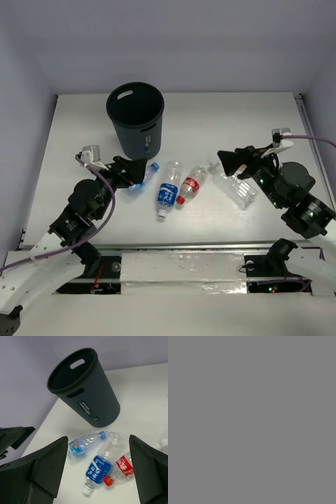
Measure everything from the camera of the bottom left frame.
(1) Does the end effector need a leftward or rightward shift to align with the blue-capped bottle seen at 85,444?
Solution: Left.
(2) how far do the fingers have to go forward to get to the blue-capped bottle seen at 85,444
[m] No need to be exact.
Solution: Approx. 0.18 m.
